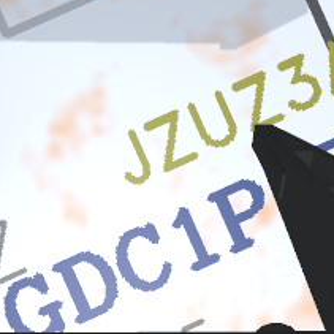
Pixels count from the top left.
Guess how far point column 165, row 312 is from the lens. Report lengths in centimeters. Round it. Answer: Estimated at 18 centimeters.
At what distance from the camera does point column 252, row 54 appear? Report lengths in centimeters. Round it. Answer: 17 centimeters.
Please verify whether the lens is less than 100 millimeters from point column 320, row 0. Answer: no
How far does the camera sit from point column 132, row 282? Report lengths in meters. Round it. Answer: That's 0.18 meters.
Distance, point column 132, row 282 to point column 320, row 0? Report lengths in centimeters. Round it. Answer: I'd say 12 centimeters.
